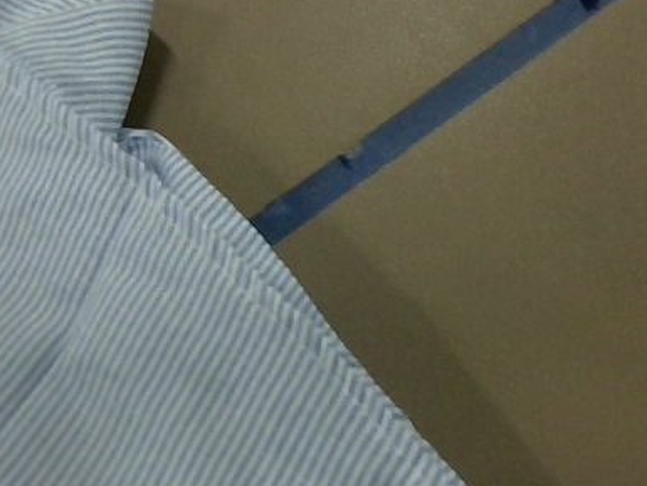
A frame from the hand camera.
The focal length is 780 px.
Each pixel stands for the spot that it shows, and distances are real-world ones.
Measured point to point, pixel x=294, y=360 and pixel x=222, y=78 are 8cm apart.
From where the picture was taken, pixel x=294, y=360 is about 17cm away.
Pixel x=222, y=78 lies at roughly 21cm from the camera.
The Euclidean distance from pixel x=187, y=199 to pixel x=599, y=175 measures 10cm.
